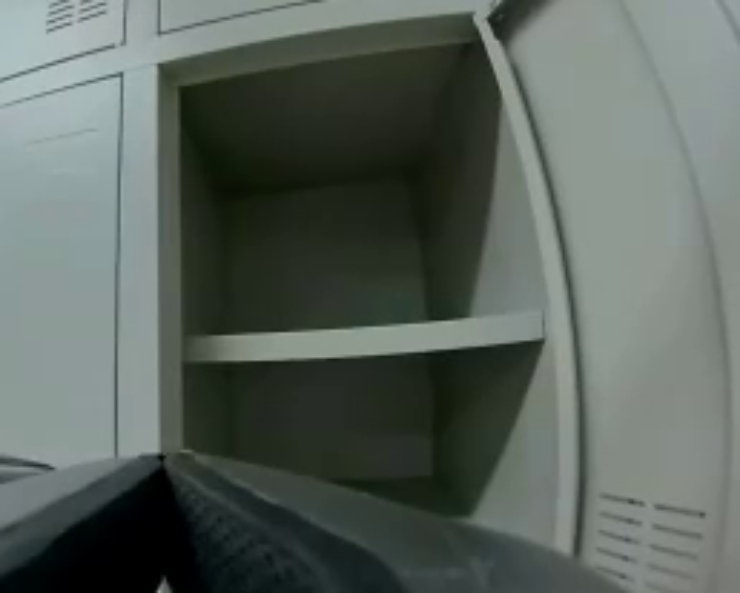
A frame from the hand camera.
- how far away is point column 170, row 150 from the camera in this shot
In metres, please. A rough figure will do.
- It's about 0.28 m away.
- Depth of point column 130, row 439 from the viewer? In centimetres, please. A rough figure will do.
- Roughly 24 cm from the viewpoint.
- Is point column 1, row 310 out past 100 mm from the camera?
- Yes
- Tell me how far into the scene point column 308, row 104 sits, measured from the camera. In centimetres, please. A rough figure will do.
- It's 42 cm away.
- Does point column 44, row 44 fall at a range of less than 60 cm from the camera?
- Yes
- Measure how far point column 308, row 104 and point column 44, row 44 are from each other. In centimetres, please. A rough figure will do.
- It comes to 27 cm.
